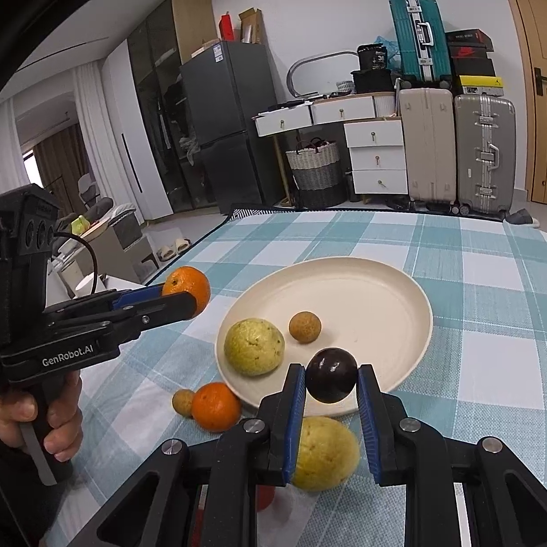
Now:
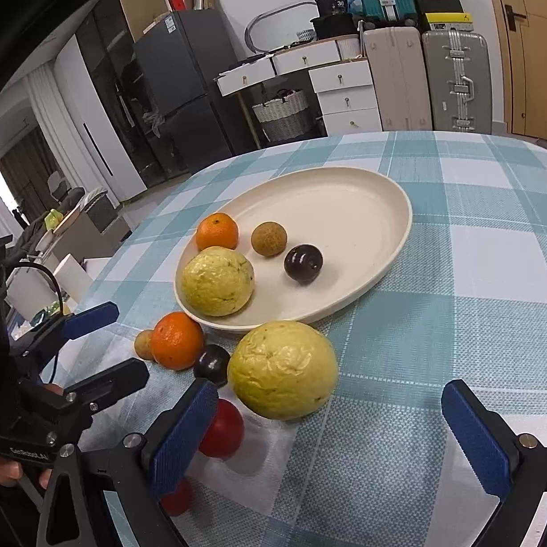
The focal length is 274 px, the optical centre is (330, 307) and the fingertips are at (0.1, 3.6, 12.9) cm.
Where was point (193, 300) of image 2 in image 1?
[234, 362]
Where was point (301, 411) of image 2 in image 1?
[328, 486]
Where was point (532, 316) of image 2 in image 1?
[518, 420]
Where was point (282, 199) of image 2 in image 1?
[316, 281]
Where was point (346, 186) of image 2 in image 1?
[376, 280]
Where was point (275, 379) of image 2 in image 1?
[315, 465]
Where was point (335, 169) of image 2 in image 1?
[367, 261]
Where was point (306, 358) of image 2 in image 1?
[339, 452]
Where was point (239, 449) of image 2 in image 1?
[270, 505]
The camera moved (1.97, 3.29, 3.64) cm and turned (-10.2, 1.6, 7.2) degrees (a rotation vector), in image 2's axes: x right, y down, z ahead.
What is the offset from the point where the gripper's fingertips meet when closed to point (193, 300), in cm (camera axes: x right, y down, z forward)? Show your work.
Same point in image 1: (234, 362)
Lens distortion: too large to triangulate
Depth ≈ 16.4 cm
Right of the camera ≈ -9.0 cm
Down from the camera ≈ -0.5 cm
Offset = (right, down, depth) − fingertips = (-9.0, -0.5, 16.4) − (0.1, 3.6, 12.9) = (-9.1, -4.1, 3.5) cm
Between the fingers? no
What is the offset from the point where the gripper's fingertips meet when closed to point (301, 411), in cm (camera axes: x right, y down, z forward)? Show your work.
Same point in image 1: (328, 486)
Lens distortion: too large to triangulate
Depth ≈ 11.6 cm
Right of the camera ≈ -1.3 cm
Down from the camera ≈ 4.7 cm
Offset = (right, down, depth) − fingertips = (-1.3, 4.7, 11.6) − (0.1, 3.6, 12.9) = (-1.4, 1.1, -1.3) cm
Between the fingers? yes
